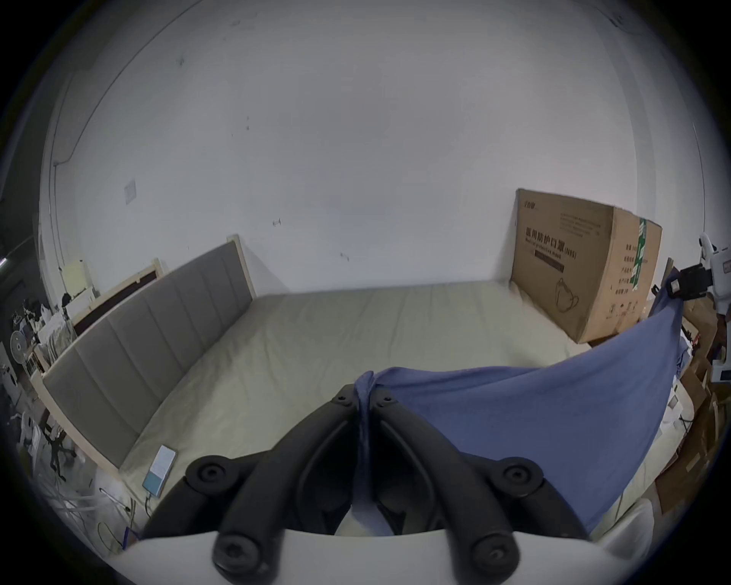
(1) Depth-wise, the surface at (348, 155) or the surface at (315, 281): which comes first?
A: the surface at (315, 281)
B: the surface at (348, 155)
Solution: B: the surface at (348, 155)
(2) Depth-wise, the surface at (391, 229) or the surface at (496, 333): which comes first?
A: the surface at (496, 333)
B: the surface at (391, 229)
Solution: A: the surface at (496, 333)
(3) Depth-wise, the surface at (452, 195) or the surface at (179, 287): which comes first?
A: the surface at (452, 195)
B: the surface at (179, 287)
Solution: B: the surface at (179, 287)
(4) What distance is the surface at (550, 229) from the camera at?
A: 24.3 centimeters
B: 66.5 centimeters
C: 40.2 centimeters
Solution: B: 66.5 centimeters
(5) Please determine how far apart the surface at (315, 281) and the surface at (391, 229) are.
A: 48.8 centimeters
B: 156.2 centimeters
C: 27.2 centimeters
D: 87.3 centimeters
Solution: A: 48.8 centimeters
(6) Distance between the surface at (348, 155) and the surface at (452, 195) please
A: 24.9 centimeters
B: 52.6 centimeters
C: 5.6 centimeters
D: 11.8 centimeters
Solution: B: 52.6 centimeters
